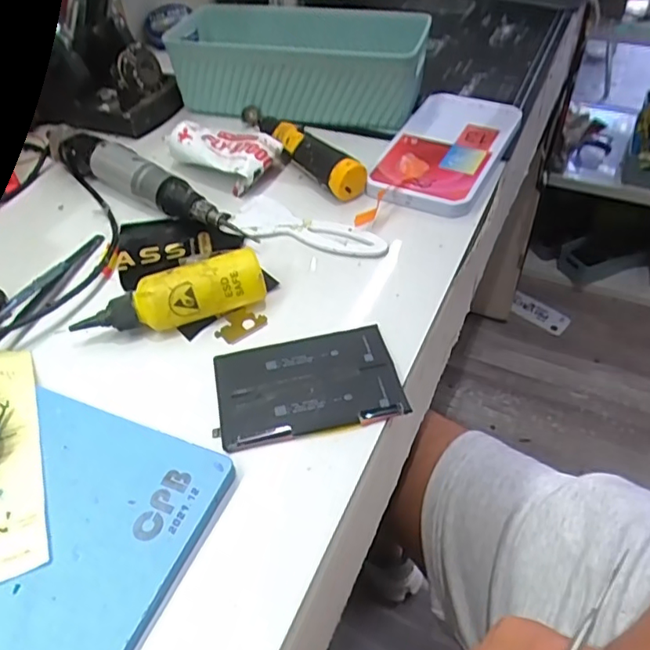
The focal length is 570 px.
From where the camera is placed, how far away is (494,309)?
144.8cm

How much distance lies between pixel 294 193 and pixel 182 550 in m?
0.32

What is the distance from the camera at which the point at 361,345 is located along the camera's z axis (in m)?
0.35

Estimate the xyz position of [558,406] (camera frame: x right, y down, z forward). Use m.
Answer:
(0.513, 0.178, 1.246)

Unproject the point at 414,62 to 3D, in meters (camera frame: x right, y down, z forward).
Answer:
(0.082, -0.240, 0.519)

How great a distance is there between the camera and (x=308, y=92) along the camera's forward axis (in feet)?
1.82

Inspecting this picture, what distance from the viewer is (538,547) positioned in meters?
0.45

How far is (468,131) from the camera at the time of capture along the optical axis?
52.1cm

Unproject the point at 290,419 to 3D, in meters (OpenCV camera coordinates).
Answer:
(-0.019, 0.052, 0.314)

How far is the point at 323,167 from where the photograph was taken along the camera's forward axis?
18.43 inches

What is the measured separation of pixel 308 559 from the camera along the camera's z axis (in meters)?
0.27

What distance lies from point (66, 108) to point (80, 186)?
0.437 feet

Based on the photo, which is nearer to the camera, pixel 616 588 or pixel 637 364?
pixel 616 588

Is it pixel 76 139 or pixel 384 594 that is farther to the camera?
pixel 384 594

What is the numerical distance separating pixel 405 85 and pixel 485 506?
0.38m

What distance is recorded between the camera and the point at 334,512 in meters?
0.28

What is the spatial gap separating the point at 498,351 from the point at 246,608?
1210 mm

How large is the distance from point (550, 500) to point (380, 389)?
23.0 cm

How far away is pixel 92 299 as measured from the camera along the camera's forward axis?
0.41 metres

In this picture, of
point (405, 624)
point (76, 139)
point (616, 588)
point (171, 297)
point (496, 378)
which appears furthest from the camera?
point (496, 378)

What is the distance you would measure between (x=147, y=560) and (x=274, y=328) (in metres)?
0.16

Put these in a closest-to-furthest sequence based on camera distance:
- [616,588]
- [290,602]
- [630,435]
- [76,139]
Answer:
[290,602] → [616,588] → [76,139] → [630,435]

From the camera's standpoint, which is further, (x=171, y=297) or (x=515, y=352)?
(x=515, y=352)
